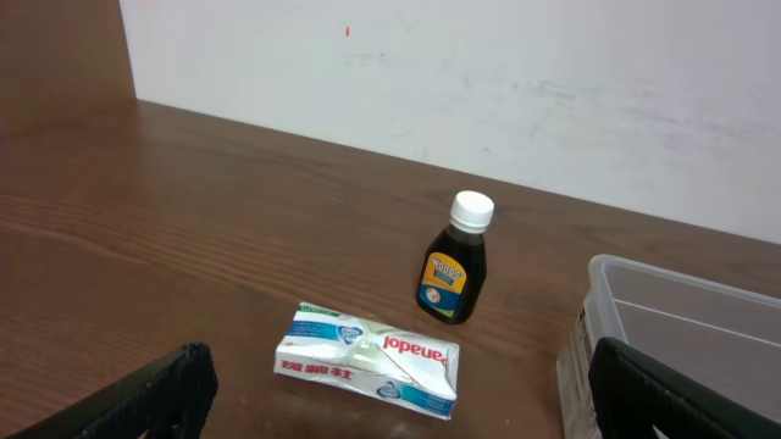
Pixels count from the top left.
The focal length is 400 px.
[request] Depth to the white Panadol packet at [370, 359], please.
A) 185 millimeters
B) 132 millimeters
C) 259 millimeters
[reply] C)
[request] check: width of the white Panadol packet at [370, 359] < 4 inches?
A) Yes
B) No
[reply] A)
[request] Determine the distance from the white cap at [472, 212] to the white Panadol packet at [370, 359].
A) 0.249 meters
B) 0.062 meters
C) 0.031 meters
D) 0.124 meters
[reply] D)
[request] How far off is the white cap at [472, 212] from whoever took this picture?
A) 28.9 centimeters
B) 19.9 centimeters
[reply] A)
